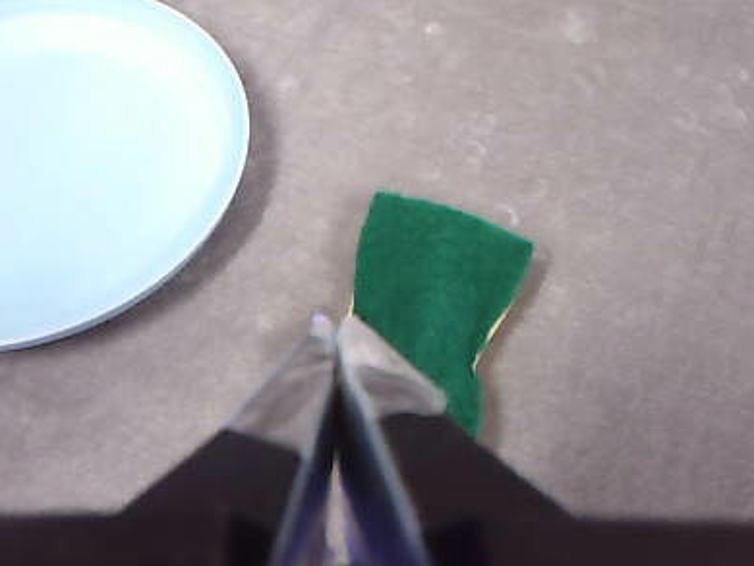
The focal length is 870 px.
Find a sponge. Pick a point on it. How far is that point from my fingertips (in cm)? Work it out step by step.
Where the fingertips would meet: at (337, 347), depth ≈ 13.4 cm
Sponge: at (441, 273), depth ≈ 33.1 cm
Ahead = object depth - fingertip depth = 33.1 - 13.4 = 19.7 cm
Right of the fingertips ≈ 4.0 cm
Down from the fingertips ≈ 1.0 cm
Straight-line distance = √(ahead² + right² + down²) = √(19.7² + 4.0² + 1.0²) = 20.1 cm
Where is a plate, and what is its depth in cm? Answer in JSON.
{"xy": [10, 163], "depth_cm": 39.9}
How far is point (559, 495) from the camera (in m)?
0.319
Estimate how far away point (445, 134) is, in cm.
42.0
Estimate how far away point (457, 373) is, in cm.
31.2
